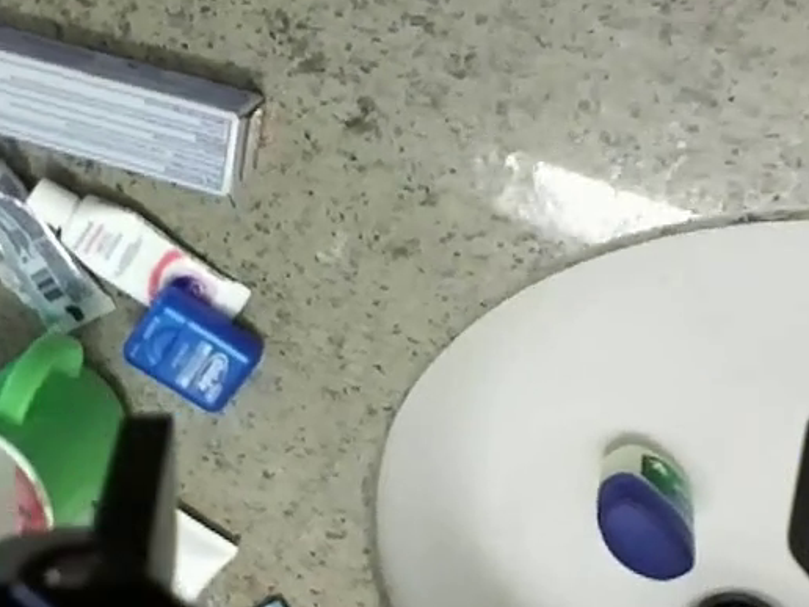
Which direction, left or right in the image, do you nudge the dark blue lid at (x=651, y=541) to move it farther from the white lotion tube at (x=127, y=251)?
Right.
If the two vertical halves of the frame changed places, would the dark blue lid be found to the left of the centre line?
Yes.
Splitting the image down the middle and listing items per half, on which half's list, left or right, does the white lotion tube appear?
Left.
